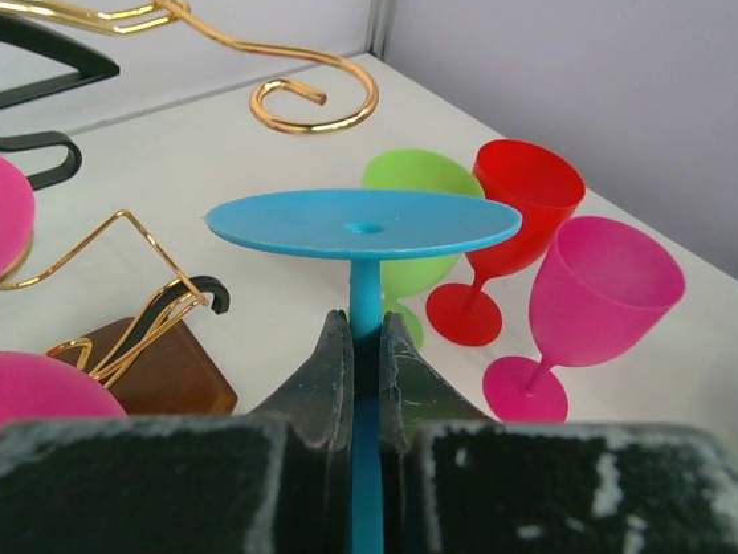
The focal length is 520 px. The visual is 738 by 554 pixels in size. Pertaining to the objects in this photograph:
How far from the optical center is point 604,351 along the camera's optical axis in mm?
332

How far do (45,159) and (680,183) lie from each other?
0.755 metres

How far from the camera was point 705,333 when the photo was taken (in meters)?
0.527

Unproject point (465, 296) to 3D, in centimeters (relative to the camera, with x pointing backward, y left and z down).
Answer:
(-50.5, -9.5, 1.9)

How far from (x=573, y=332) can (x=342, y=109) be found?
50.5 cm

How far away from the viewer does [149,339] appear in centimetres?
33.9

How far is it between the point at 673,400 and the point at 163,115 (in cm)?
64.6

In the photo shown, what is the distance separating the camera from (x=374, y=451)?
119 millimetres

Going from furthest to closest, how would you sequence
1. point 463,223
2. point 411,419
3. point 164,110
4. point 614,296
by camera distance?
point 164,110, point 614,296, point 463,223, point 411,419

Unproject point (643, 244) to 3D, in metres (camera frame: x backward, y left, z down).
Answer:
(-0.345, -0.186, -0.022)

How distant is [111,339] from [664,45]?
66.0cm

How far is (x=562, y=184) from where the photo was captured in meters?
0.392

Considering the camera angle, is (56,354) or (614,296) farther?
(56,354)

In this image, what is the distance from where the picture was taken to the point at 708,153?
1.986ft

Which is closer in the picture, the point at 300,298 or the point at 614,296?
the point at 614,296

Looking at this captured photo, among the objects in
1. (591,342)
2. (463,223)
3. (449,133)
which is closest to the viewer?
(463,223)

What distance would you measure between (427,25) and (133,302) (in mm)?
622

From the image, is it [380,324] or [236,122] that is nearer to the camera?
[380,324]

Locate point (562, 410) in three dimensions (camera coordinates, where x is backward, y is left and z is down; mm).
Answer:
(-435, -164, 113)

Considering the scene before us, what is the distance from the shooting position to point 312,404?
85mm

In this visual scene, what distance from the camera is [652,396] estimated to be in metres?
0.461

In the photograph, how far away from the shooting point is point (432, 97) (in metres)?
0.781

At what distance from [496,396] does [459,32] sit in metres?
0.578
